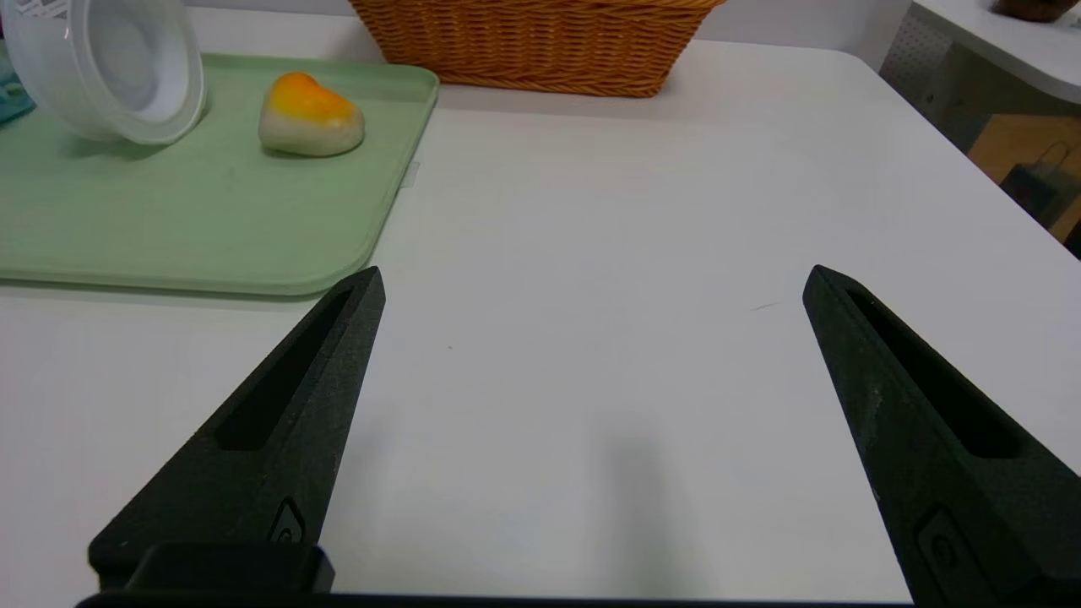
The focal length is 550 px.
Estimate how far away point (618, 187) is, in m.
0.345
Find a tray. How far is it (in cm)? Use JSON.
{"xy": [193, 229], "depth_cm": 29.0}
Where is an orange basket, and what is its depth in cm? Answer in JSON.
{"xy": [540, 42], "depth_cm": 41.0}
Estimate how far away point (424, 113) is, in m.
0.390
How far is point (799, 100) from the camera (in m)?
0.463
